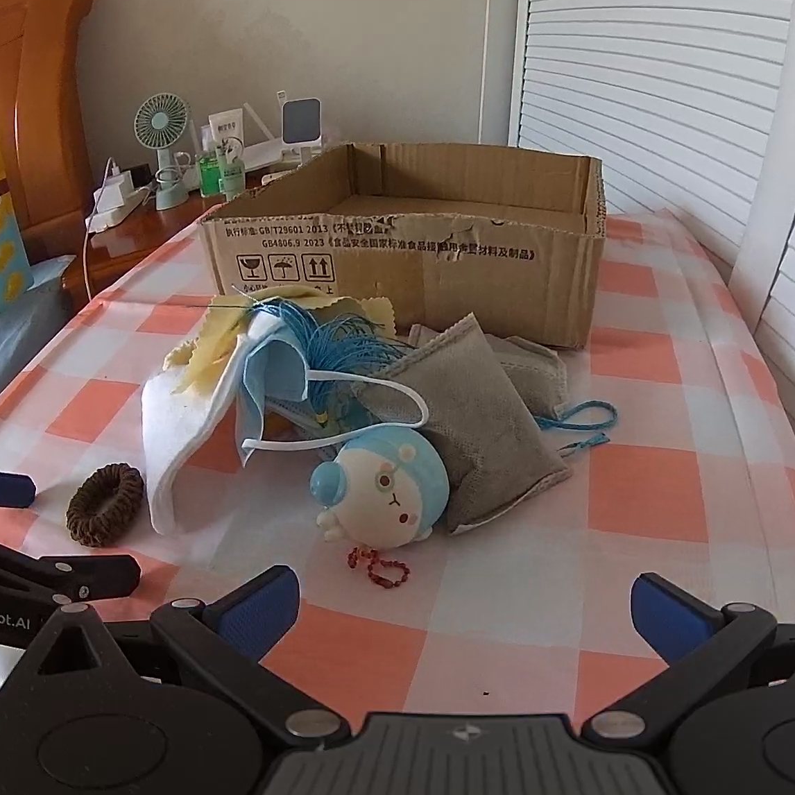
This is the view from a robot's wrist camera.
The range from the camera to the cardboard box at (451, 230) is 253mm.
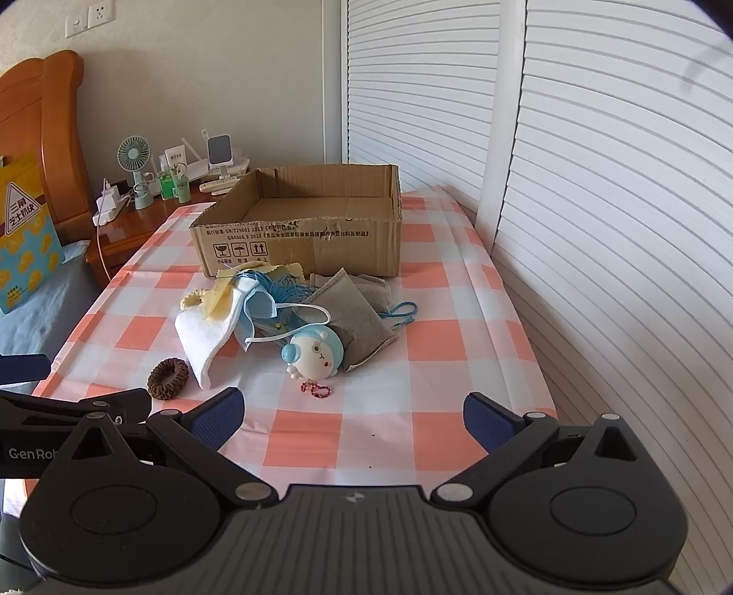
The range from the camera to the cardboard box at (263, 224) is 355mm.
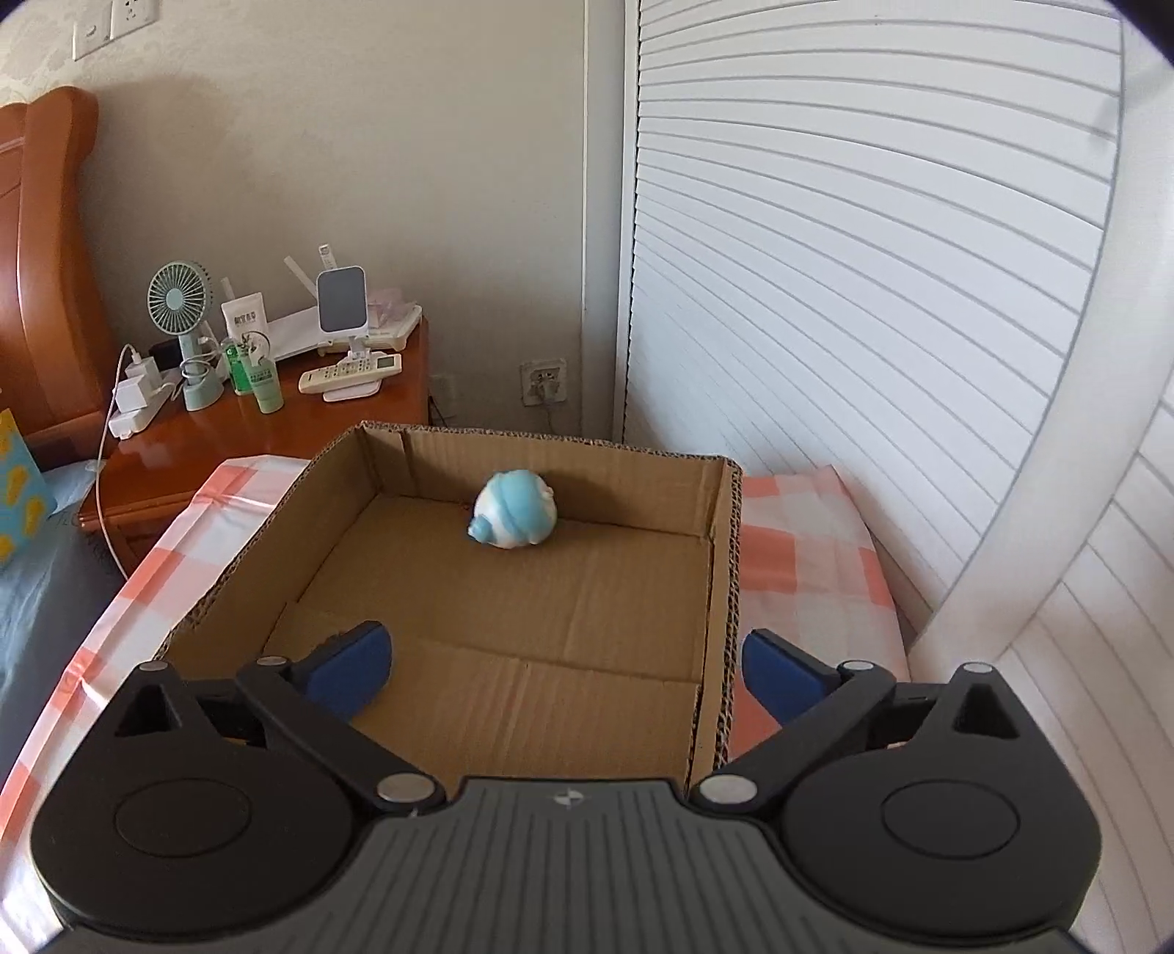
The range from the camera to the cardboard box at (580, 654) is 275mm.
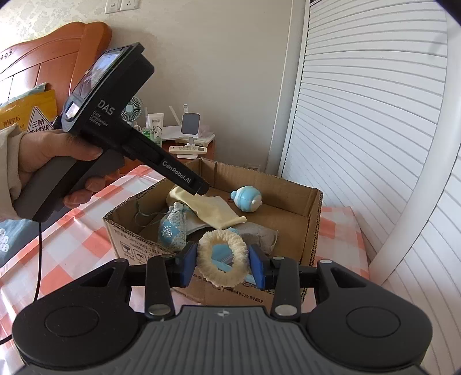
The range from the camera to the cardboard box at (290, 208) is 392mm.
